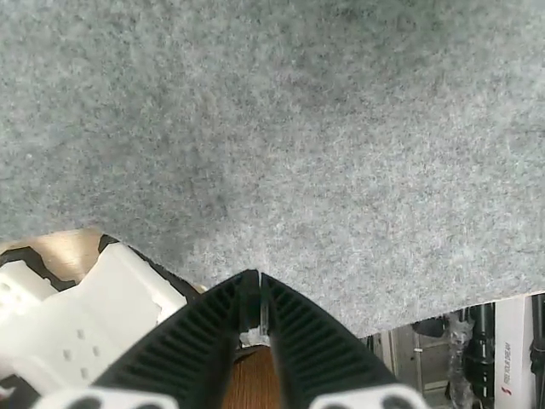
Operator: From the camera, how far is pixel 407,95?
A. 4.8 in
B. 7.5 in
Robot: B
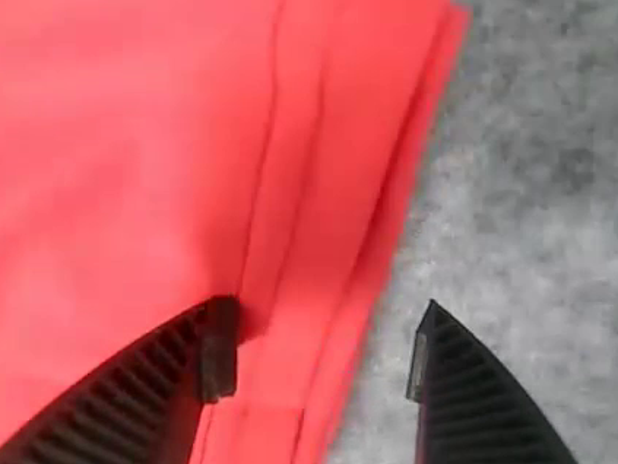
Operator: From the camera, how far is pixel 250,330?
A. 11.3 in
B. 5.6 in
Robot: B
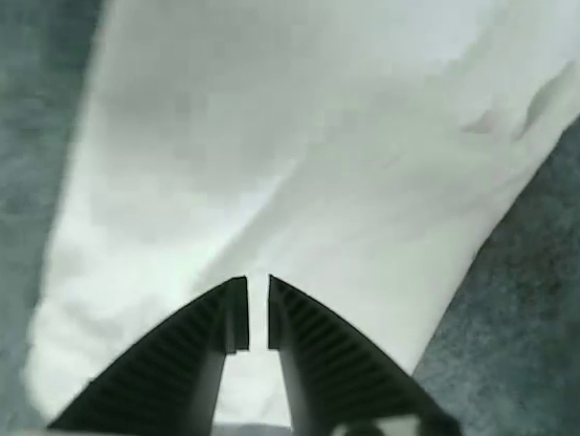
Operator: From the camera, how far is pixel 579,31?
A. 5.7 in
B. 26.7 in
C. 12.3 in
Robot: A
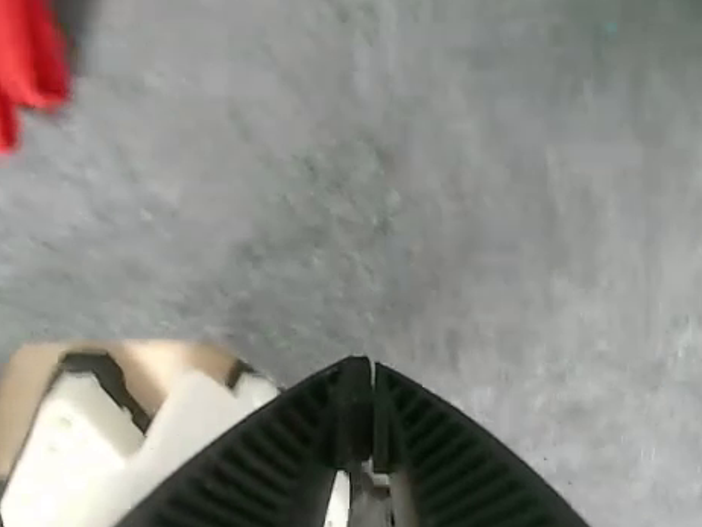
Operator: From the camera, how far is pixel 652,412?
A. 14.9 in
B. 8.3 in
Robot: B
